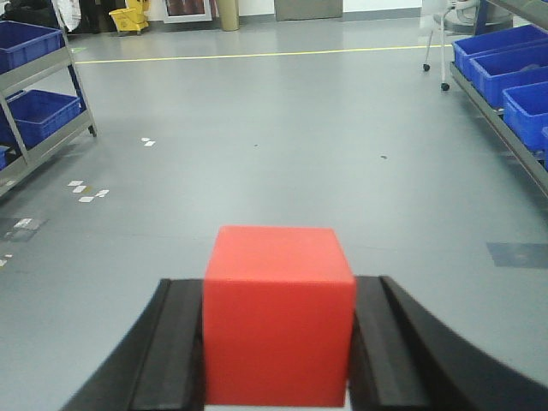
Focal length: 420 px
Using depth, how far is pixel (64, 150) from the red block at (278, 317)? 2805 mm.
the depth at pixel (64, 150)? 2593 mm.
Which is nearer to the camera, would you say: the red block at (278, 317) or pixel (458, 289)? The red block at (278, 317).
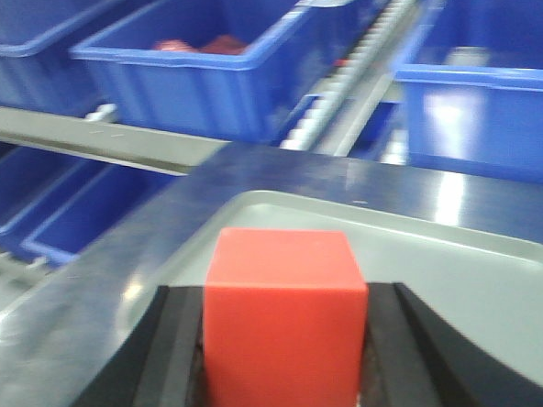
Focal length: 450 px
Using depth, how far is the red block at (284, 322) from pixel (264, 324)? 4 mm.
the depth at the grey metal tray at (463, 272)? 422 mm.
Which is nearer to the camera, would you say: pixel (160, 114) or the red block at (284, 322)? The red block at (284, 322).
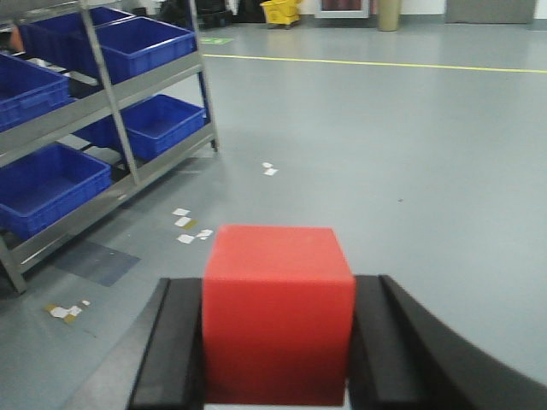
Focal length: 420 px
Using depth, how far is pixel (495, 116) from the shelf at (51, 130)? 2280 mm.
the depth at the red block at (278, 312)? 101 mm.
Which is nearer to the camera, would you say: the shelf at (51, 130) or pixel (535, 161)? The shelf at (51, 130).
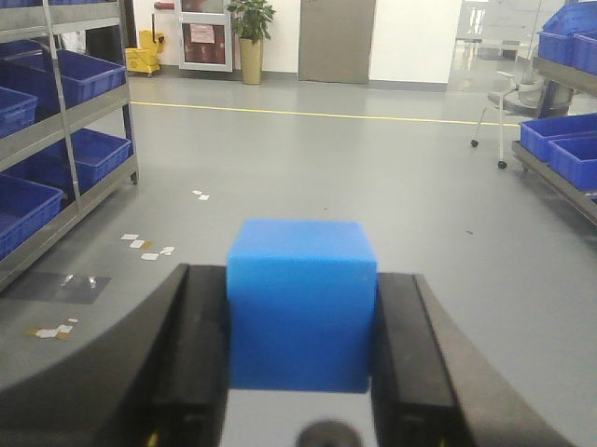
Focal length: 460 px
Using depth, how far is the blue block at (301, 317) from pixel (175, 329)? 29 mm.
the depth at the blue block at (301, 317)? 105 mm.
Which is nearer to the camera, would you say: pixel (175, 329) or pixel (112, 173)? Pixel (175, 329).
